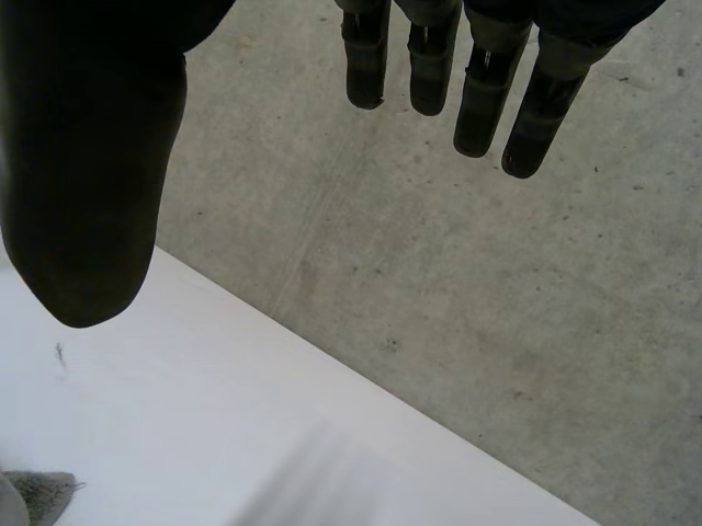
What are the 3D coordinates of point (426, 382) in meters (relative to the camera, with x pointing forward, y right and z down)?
(0.693, 0.127, 0.198)

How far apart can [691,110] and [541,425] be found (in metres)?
0.478

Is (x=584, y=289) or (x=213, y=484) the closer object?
(x=213, y=484)

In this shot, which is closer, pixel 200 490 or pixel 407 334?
pixel 200 490

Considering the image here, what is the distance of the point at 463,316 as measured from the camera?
666 mm

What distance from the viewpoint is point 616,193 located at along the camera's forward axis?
588 mm

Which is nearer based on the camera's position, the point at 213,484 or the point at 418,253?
the point at 213,484

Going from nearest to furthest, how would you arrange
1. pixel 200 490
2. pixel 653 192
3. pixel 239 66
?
pixel 200 490 < pixel 653 192 < pixel 239 66

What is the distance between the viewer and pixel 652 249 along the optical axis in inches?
22.85

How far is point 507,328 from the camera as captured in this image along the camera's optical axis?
647mm

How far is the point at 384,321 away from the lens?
0.706 m

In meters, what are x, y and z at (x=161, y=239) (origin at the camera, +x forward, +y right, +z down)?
(0.827, -0.356, -0.038)

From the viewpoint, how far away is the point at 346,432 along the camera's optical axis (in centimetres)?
55.5

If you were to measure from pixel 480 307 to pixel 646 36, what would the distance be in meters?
0.422

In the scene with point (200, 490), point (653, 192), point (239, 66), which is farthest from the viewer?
point (239, 66)

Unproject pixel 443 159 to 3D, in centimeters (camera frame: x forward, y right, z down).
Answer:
(65.6, 14.6, -15.2)

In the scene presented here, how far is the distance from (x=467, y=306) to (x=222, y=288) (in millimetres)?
433

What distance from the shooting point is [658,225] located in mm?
575

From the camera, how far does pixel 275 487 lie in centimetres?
42.1

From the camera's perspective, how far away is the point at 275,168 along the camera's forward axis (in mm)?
744

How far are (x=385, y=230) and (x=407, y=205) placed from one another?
0.174ft

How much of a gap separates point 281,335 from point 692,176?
630mm

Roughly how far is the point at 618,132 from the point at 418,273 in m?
0.337
